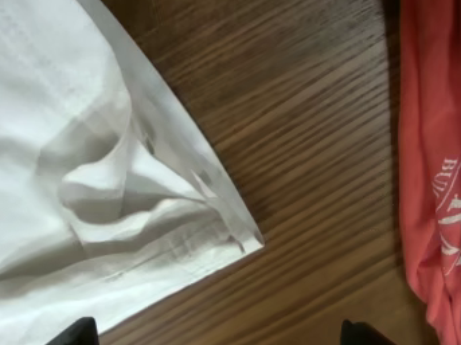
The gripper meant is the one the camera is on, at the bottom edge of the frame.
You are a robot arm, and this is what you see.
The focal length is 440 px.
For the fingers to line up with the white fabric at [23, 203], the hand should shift 9cm to the left.
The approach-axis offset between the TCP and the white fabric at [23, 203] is 9cm.
